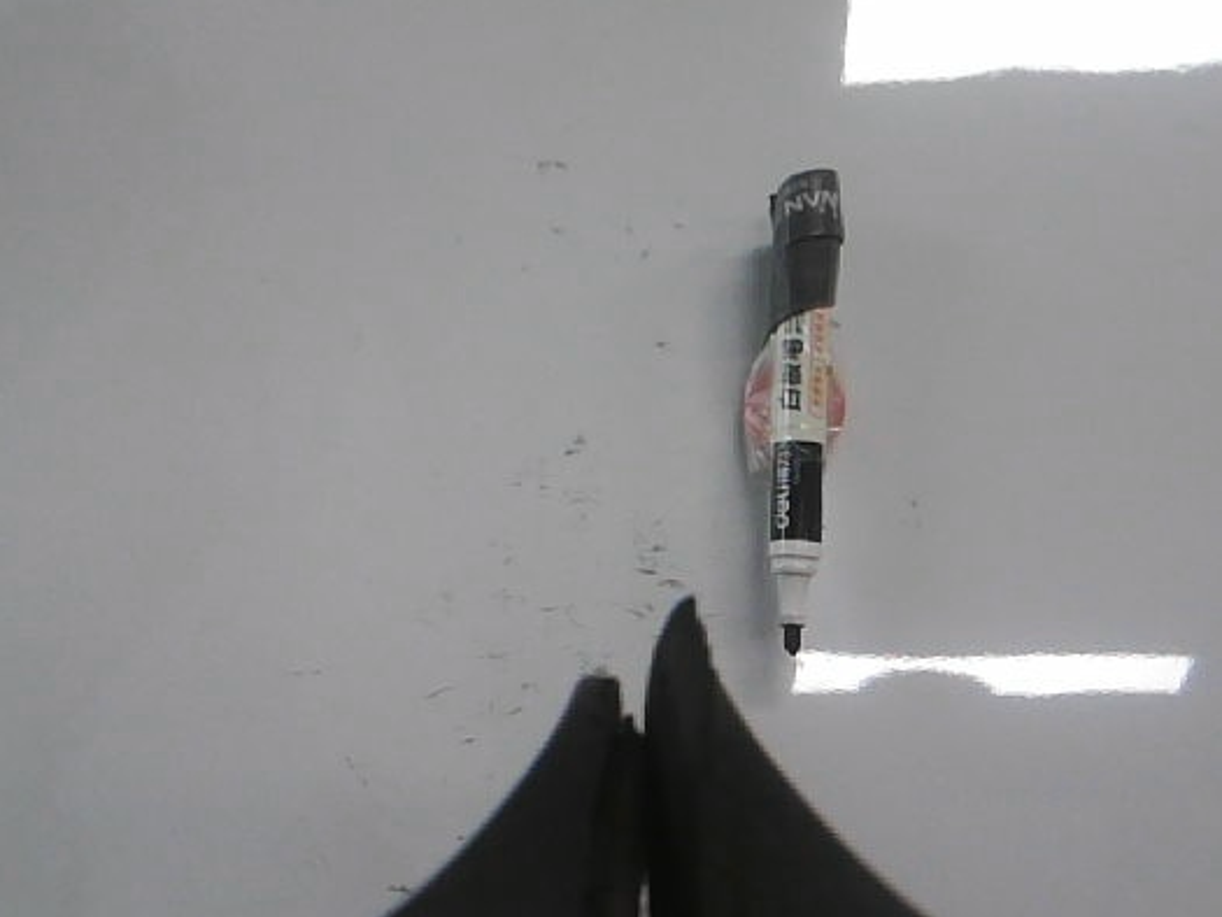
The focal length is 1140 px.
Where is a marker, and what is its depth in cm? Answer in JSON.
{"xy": [804, 208], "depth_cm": 32.4}
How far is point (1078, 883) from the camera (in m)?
0.313
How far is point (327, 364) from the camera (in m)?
0.351
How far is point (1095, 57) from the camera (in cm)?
35.9
